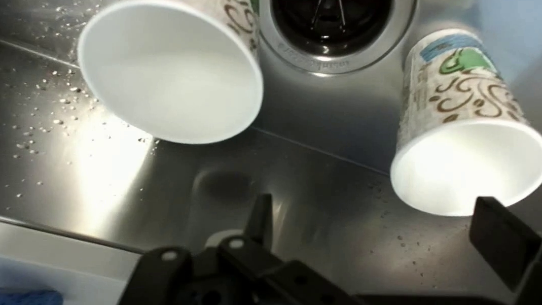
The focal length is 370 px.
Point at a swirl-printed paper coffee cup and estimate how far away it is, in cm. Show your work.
Position in the image: (473, 154)
Endpoints: (390, 172), (511, 93)
Span in the image = sqrt((511 - 390)^2 + (172 - 93)^2) = 145 px
True span: about 8.1 cm
Depth = focal length * true span / span in the image = 370 * 8.1 / 145 = 20.7 cm
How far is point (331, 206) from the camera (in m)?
0.415
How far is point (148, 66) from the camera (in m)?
0.198
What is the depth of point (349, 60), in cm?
30.5
